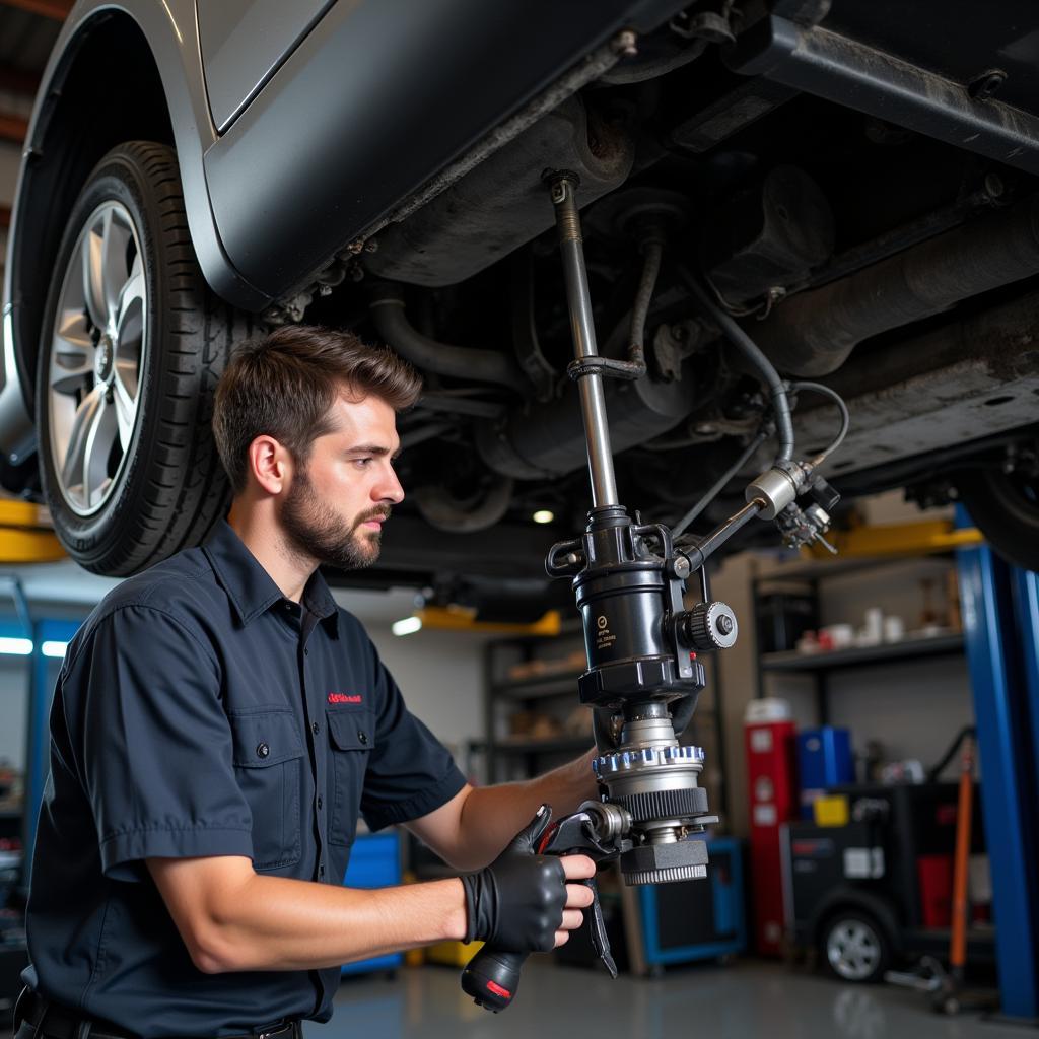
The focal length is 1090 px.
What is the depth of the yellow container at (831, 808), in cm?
663.3
